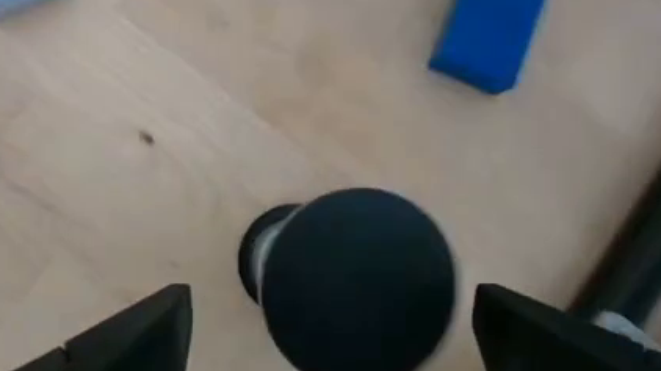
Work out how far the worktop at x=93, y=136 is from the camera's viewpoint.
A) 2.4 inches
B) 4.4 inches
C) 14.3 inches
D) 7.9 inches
D
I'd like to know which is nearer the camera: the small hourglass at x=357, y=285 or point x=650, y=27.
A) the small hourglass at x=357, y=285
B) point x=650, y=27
A
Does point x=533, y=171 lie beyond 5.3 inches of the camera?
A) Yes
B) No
A
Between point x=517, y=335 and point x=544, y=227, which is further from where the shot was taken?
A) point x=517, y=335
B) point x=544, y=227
B
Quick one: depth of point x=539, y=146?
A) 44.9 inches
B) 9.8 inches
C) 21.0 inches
B
